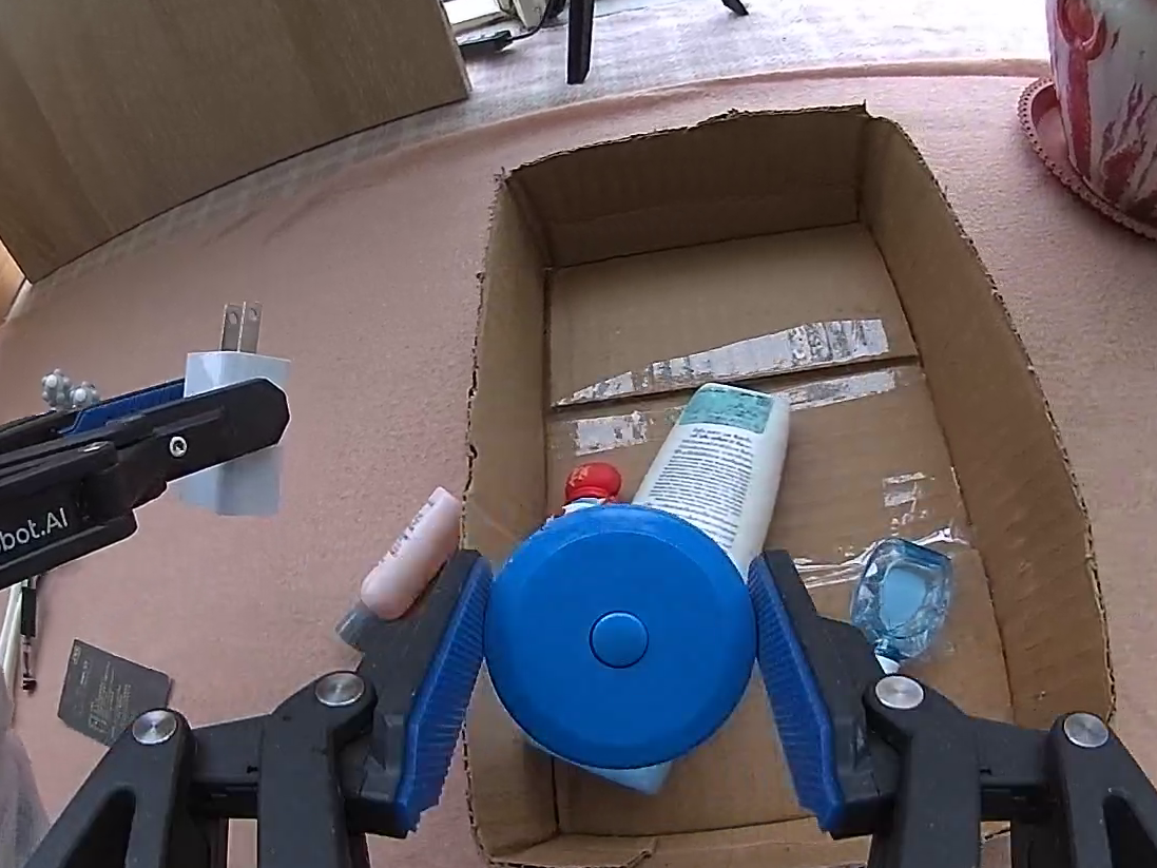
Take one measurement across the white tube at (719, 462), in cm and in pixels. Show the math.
Physical size ≈ 4.3 cm
Edge pixels: (668, 433), (776, 495)
Size in pixels = sqrt((776 - 668)^2 + (495 - 433)^2) = 125 px
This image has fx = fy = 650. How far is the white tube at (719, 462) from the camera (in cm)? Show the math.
Depth = focal length * physical size / size in pixels = 650 * 4.3 / 125 = 22.4 cm
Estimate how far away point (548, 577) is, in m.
0.111
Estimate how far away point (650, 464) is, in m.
0.244
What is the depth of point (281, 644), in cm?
23.8
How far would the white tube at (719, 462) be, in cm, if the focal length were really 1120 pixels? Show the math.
Depth = focal length * physical size / size in pixels = 1120 * 4.3 / 125 = 38.5 cm
